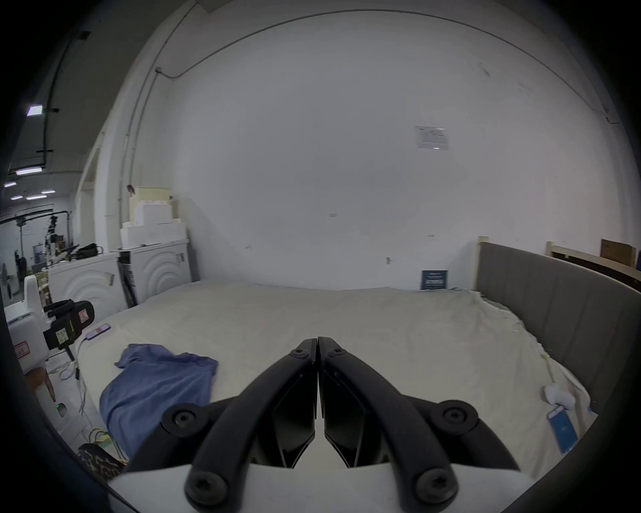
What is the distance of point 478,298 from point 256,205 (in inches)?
59.04

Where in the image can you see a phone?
(98, 331)

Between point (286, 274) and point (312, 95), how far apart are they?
4.314 ft

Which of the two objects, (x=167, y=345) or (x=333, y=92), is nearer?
(x=167, y=345)

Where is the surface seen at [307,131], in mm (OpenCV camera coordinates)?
(-88, -848, 1110)

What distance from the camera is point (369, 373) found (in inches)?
2.64

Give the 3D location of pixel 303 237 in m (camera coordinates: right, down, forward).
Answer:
(-0.111, -0.123, 1.241)

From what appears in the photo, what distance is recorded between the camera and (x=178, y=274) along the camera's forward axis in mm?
1280

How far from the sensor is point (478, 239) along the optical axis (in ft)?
3.05

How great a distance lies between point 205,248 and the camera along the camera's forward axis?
1.48m

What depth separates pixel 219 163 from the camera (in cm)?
131.1

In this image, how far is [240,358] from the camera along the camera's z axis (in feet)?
1.68

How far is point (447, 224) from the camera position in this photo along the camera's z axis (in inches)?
39.53

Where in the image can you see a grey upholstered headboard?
(556,306)

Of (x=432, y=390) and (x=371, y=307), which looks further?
(x=371, y=307)

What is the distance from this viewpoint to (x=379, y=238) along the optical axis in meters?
1.13

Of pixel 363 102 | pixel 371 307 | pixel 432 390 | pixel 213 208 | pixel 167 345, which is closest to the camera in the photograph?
pixel 432 390

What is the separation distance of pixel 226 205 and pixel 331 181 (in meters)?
0.84

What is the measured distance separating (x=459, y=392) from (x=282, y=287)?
1100mm
